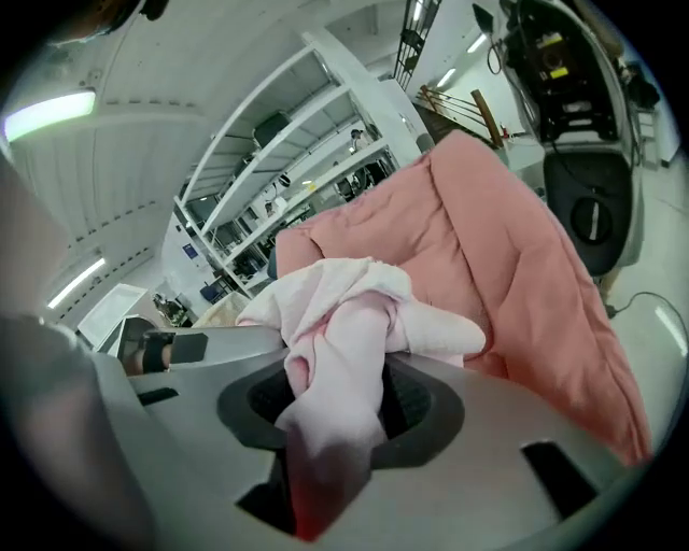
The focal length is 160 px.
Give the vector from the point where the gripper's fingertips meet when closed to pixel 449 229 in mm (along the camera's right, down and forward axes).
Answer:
(243, -146, 212)

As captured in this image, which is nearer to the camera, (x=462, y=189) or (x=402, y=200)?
(x=462, y=189)

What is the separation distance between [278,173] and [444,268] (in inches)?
68.08

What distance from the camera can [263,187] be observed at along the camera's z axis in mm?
1539

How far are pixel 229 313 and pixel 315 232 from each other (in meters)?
1.01

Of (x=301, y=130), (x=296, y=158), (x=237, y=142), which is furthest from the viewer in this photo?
(x=296, y=158)

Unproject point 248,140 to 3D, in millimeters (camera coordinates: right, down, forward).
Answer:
(-865, -1190, 1110)

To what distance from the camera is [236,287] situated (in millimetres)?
4458

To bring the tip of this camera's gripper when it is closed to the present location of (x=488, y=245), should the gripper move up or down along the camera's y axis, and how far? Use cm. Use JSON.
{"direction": "up", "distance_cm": 10.0}

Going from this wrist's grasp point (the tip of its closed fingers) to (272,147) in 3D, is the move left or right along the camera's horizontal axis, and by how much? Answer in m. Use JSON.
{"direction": "left", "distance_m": 0.453}

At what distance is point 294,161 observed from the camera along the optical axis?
4.630ft

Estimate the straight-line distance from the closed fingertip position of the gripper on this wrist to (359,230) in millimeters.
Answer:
325

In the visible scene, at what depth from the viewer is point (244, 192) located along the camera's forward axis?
1.26 m

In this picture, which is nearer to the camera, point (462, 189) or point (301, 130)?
point (462, 189)

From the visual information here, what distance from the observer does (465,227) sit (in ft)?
0.91

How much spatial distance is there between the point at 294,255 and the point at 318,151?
21.481 feet

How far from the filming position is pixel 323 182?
3.142ft

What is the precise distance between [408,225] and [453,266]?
0.14m

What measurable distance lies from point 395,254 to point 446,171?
0.22 meters

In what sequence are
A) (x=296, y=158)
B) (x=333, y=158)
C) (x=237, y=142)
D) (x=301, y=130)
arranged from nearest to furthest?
(x=301, y=130), (x=237, y=142), (x=296, y=158), (x=333, y=158)

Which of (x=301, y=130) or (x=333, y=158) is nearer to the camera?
(x=301, y=130)

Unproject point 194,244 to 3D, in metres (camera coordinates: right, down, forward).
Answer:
(-4.360, -0.777, 3.736)

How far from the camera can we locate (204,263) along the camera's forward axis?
388.1 centimetres

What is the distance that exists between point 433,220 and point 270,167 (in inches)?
54.40

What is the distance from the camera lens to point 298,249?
44.6 cm

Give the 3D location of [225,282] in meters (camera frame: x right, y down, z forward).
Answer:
(-3.519, 0.333, 4.232)

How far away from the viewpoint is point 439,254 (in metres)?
0.33
